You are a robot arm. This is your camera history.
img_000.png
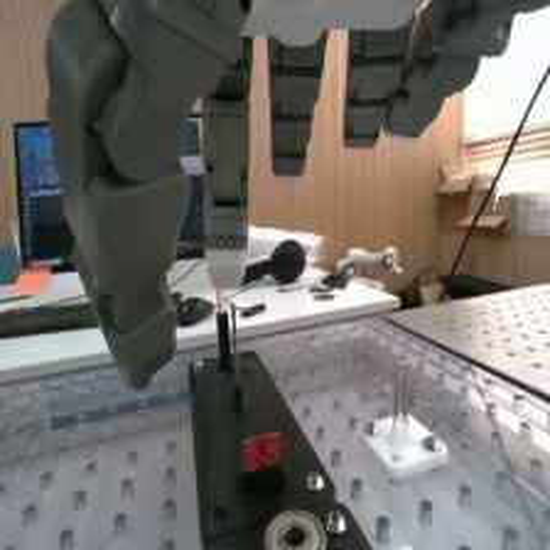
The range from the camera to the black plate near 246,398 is 10.2 inches.
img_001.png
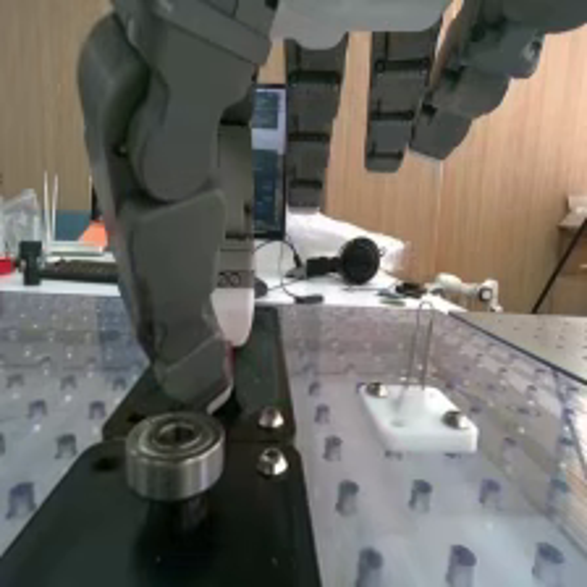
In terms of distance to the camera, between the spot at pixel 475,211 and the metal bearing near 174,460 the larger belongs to the spot at pixel 475,211.
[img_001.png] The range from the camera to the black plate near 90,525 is 3.3 inches.
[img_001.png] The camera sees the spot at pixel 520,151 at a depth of 104.2 inches.
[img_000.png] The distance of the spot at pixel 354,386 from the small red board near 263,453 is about 5.1 inches.
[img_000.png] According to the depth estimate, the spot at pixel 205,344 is 26.1 inches from the camera.
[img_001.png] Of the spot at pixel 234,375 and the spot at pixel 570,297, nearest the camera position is the spot at pixel 234,375.
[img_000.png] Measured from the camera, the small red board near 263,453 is 6.9 inches away.
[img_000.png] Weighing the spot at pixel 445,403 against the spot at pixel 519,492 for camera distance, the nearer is the spot at pixel 519,492.
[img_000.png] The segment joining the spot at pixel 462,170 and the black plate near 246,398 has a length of 135.6 inches.
